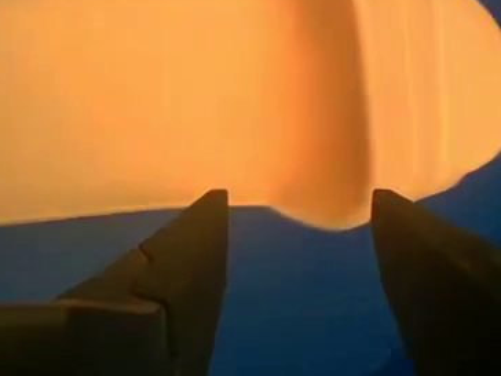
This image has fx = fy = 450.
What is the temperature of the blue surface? The photo cannot show that.
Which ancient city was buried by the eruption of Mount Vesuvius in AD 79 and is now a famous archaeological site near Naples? The city was Pompeii.
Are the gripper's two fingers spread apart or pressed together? The two fingers are spread apart.
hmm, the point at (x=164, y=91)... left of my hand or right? left
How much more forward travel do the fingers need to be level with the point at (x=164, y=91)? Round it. 7 cm
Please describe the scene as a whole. A pale orange object with a rounded end and a darker band across it fills the upper part of the view. Behind it is a plain blue background. Two dark gripper fingers reach in from the lower part of the frame.
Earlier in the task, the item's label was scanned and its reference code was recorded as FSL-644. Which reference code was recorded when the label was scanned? The recorded reference code was FSL-644.
